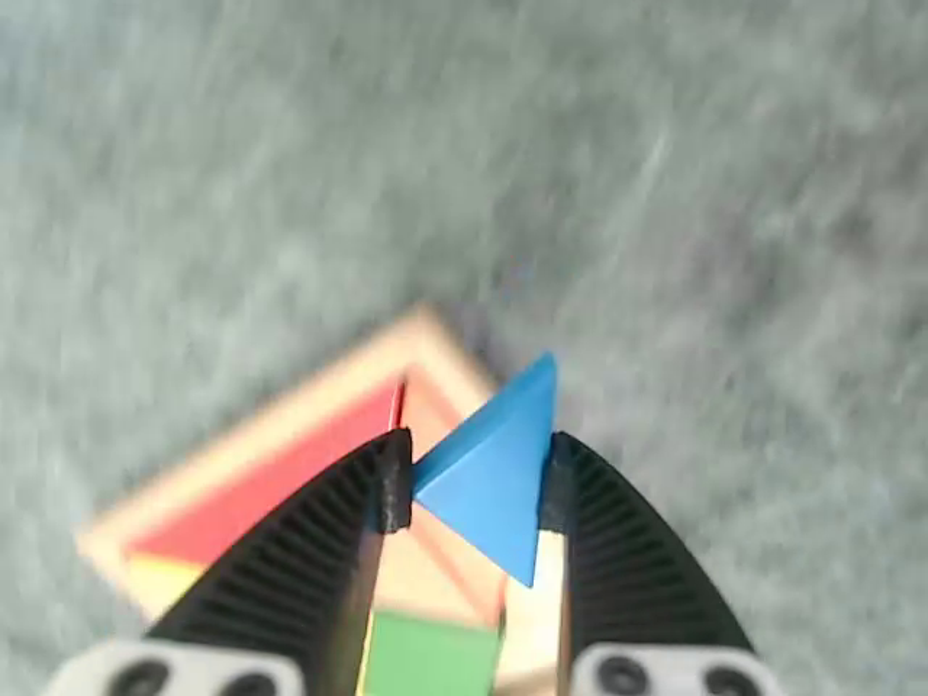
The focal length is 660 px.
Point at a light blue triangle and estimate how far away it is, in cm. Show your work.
Position in the image: (479, 479)
Opposite edges: (425, 456), (542, 470)
Span in the image = sqrt((542 - 425)**2 + (470 - 456)**2) = 118 px
Physical span ~ 2.1 cm
Distance = focal length * physical span / span in the image = 660 * 2.1 / 118 = 11.7 cm
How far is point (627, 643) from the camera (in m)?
0.08
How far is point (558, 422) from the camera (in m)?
0.17
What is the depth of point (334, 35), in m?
0.14
